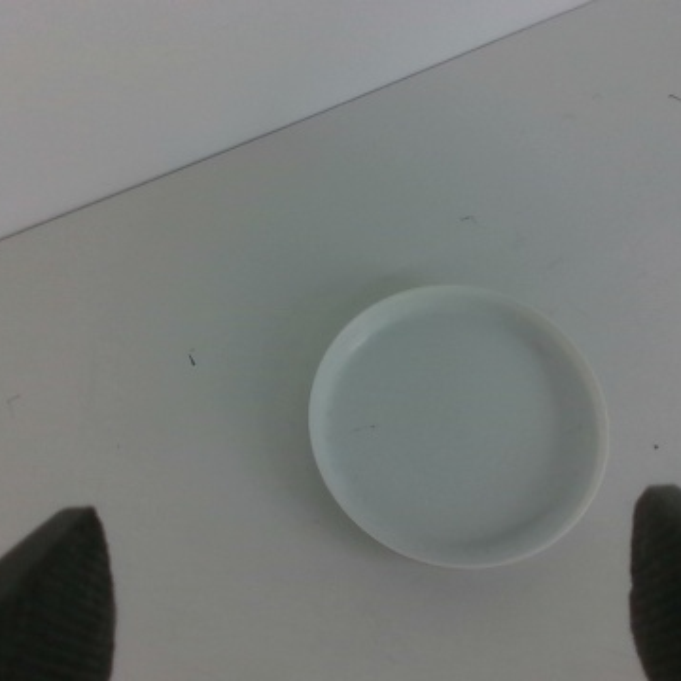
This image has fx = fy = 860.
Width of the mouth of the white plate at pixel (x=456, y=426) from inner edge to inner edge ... 18.5 centimeters
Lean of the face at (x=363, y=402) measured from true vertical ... 89°
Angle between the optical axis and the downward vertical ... 30°
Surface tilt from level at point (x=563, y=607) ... 0°
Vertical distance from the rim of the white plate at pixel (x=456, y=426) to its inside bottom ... 1.5 centimeters
